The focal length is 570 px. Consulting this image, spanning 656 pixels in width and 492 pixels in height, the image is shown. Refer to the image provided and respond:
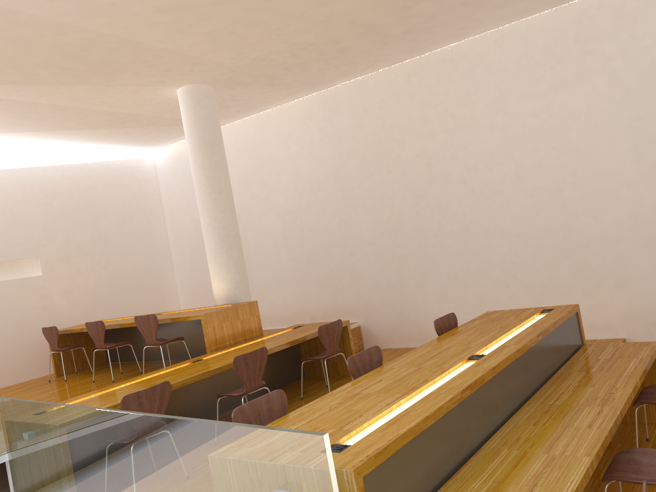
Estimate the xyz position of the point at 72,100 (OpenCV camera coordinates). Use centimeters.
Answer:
(-293, -167, 653)

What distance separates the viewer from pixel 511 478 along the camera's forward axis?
7.83 feet

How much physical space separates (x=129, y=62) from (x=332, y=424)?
458 cm

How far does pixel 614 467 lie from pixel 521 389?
64 centimetres

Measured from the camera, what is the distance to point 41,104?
6499mm

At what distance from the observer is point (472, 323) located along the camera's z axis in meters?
4.48

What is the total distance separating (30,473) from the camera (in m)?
3.73

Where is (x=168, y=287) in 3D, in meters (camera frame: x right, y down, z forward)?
(-2.70, 0.71, 9.64)

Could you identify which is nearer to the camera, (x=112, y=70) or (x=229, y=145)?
(x=112, y=70)

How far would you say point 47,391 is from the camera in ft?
21.0

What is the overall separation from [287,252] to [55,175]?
362 cm

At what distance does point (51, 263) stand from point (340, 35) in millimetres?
5303

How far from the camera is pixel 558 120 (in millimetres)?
5795

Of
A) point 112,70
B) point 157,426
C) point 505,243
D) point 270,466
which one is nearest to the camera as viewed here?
point 270,466

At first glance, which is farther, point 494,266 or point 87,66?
point 494,266

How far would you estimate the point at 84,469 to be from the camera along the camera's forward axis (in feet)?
10.4

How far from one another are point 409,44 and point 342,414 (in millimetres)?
4721

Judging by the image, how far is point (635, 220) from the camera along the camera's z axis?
5467 millimetres

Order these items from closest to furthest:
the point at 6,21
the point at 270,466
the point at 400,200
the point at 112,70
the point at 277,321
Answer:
1. the point at 270,466
2. the point at 6,21
3. the point at 112,70
4. the point at 400,200
5. the point at 277,321

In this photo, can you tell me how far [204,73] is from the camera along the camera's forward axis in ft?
20.6

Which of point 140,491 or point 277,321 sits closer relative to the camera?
point 140,491

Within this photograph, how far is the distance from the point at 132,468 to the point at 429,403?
1.48 meters

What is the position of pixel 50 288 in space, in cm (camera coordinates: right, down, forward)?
(-394, 61, 808)
